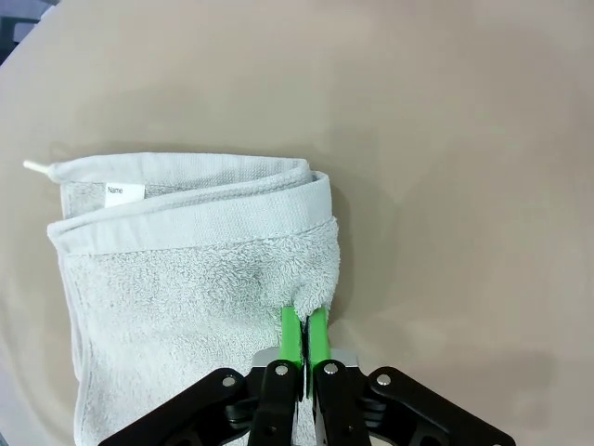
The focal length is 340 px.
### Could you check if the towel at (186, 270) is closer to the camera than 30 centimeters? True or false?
True.

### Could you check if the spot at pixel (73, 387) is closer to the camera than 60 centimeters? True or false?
True.

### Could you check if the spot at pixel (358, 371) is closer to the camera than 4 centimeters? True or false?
False.

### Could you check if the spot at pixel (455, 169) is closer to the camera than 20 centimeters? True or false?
True.

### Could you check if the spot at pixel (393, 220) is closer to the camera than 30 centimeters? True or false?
True.

